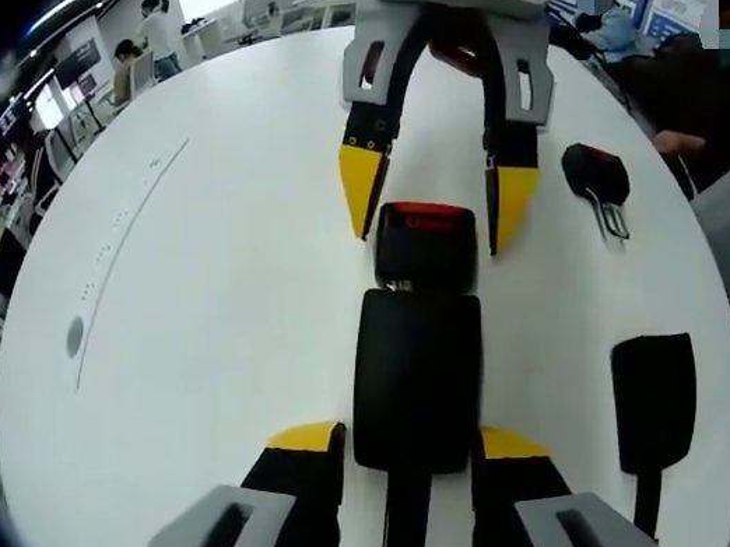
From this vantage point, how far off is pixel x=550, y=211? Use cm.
17.3 cm.
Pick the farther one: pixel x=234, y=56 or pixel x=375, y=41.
Pixel x=234, y=56.
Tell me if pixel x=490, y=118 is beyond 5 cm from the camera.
Yep.
